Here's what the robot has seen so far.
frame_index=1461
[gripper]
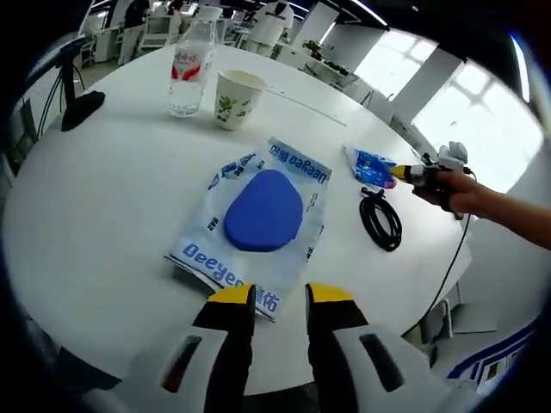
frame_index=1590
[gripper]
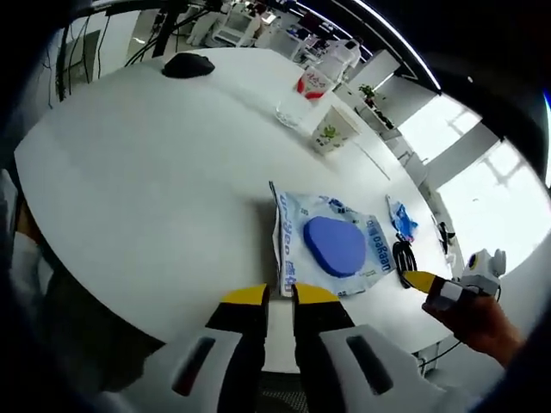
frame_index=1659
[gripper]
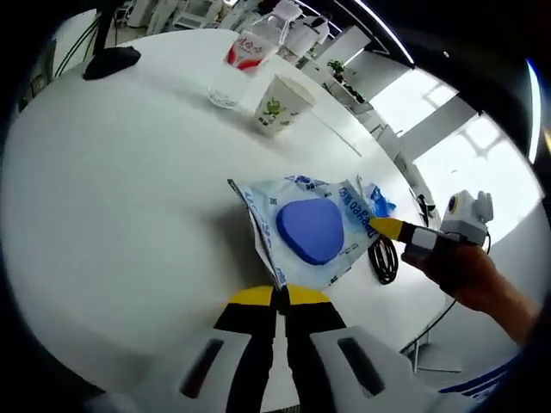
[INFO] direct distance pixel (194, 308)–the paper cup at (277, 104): 235 mm.
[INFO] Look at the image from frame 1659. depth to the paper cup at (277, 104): 209 mm.
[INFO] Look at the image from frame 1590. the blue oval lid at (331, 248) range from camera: 194 mm.
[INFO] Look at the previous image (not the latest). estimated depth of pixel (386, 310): 217 mm.
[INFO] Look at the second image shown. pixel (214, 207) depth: 153 mm.
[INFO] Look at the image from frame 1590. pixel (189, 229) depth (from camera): 130 mm.
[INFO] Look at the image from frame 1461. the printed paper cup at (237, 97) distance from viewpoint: 205 mm.
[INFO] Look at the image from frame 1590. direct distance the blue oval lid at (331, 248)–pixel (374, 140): 804 mm.
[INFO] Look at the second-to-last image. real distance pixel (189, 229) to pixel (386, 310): 293 mm.
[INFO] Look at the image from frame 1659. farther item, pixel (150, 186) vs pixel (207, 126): Pixel (207, 126).
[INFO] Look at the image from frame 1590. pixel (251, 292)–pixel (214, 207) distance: 87 mm.
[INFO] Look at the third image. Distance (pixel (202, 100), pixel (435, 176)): 3013 mm.
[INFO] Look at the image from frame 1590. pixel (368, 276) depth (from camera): 210 mm.
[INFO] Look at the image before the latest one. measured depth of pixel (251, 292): 93 mm.
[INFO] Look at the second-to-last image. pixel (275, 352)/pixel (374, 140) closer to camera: Pixel (275, 352).
